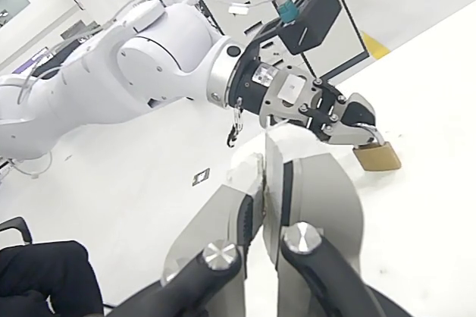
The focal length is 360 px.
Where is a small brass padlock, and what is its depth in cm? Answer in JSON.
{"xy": [376, 156], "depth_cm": 39.2}
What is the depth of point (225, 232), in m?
0.093
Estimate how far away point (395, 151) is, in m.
0.407
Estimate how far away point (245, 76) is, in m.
0.381
